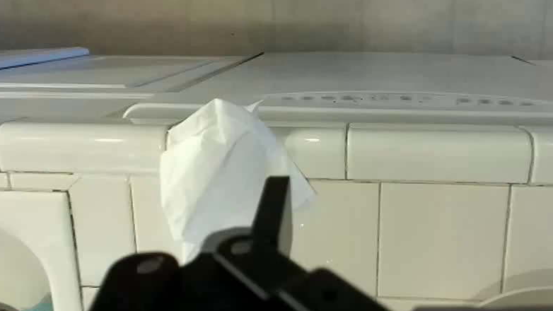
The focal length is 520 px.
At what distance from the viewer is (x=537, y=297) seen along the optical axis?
434 millimetres

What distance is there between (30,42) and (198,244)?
4.123 feet

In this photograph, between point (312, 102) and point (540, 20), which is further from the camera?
point (540, 20)

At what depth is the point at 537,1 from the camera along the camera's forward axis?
1.194m

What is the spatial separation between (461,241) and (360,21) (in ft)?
3.076

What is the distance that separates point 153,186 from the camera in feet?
1.563

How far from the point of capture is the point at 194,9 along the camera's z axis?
1.353 meters

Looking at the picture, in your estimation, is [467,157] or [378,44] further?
[378,44]

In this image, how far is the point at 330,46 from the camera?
131.3 centimetres

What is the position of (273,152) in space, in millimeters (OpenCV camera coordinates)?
(-2, -3, 435)

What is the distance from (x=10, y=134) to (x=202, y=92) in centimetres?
20.5

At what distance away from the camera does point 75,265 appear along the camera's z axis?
50.9cm

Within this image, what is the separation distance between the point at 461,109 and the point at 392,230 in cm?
13.9

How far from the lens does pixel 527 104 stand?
1.687ft

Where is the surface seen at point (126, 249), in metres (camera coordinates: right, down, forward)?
(-0.135, 0.086, 0.500)

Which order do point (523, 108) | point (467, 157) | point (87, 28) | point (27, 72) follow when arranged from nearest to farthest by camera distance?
point (467, 157)
point (523, 108)
point (27, 72)
point (87, 28)

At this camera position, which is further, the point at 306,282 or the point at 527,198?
the point at 527,198

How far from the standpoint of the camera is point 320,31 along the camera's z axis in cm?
130.7

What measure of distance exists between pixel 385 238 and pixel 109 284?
1.220 ft

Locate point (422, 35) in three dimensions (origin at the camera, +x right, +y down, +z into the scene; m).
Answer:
(0.368, -0.302, 1.263)

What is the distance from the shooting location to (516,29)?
4.001 feet

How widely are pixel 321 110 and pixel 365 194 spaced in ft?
0.307

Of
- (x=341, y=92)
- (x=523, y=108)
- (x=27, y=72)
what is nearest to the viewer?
(x=523, y=108)
